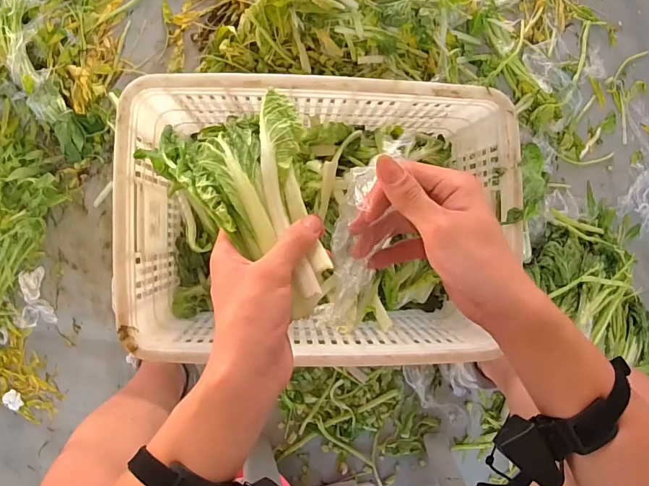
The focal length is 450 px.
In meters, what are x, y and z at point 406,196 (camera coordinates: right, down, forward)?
(0.055, -0.031, 0.292)

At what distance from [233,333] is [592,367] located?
251 mm

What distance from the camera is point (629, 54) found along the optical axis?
91.0 centimetres

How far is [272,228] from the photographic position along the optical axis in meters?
0.333

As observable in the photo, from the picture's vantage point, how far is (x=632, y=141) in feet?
2.987

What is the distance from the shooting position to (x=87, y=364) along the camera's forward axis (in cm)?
80.3

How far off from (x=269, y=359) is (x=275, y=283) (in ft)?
0.169

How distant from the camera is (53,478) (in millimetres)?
303

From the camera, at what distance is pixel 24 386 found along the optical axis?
2.562 feet

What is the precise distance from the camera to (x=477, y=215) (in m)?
0.280

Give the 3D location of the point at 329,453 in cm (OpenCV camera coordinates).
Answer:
(1.1, 43.0, 83.2)

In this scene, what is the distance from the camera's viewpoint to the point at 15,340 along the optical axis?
0.775 metres

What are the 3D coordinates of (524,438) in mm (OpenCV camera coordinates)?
(147, 145, 280)

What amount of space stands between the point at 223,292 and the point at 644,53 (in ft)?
4.226

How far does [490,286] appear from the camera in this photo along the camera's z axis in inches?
10.82

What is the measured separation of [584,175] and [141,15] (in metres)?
1.053
